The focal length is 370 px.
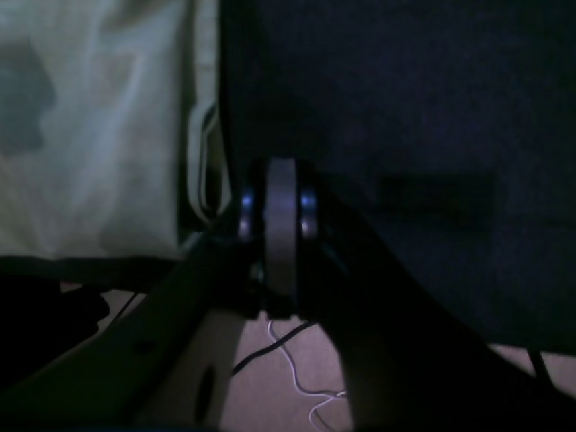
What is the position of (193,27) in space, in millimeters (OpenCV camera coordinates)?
(-38, -76, 149)

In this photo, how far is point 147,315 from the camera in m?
0.062

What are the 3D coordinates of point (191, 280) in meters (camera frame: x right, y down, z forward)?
(-0.018, 0.012, 0.070)

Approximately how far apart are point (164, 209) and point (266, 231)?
0.102m

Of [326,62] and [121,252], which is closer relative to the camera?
[326,62]

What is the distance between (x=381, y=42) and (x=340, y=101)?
2.4 cm

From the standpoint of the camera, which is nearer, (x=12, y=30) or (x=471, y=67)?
(x=471, y=67)

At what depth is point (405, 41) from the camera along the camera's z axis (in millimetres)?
128

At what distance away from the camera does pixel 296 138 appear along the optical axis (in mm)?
151

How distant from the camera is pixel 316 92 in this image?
143 mm

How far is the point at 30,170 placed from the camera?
18.7cm

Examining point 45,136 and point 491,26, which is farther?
point 45,136

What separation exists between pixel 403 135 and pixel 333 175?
31mm

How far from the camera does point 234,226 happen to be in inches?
3.25

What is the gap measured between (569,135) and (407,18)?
2.61 inches

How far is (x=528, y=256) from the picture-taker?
13.7cm

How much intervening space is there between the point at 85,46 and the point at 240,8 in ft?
0.254

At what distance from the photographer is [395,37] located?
5.05 inches

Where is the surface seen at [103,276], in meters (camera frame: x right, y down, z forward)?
(-0.109, 0.036, 0.216)

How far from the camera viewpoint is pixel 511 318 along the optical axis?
14.7 centimetres

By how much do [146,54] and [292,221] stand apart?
0.380 feet
